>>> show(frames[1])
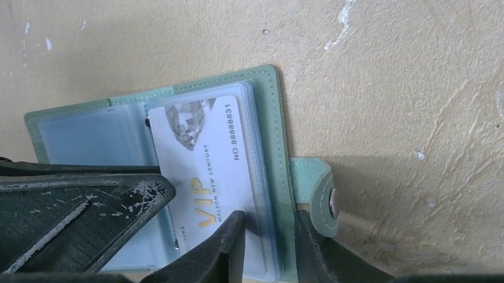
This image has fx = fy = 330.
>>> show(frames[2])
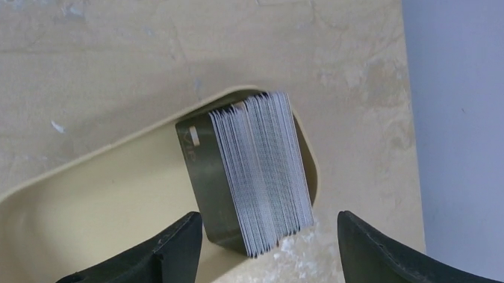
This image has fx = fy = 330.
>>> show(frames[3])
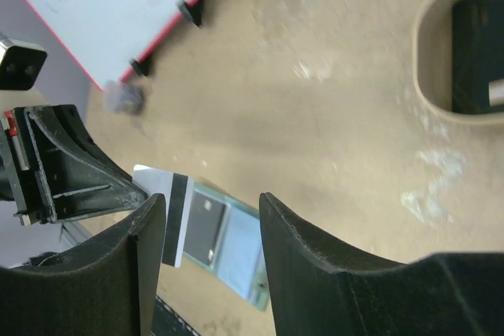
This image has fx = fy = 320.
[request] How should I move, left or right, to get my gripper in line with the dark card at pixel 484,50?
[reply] right
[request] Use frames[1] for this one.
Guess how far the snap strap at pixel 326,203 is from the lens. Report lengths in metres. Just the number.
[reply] 0.137
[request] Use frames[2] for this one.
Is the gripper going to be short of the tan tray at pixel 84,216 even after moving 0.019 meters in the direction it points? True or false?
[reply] true
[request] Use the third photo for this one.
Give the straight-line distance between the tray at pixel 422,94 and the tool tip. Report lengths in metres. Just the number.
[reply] 0.169
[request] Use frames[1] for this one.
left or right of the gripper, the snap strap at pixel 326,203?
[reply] right
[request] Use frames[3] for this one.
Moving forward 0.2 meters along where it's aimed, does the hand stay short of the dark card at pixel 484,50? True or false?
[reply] false
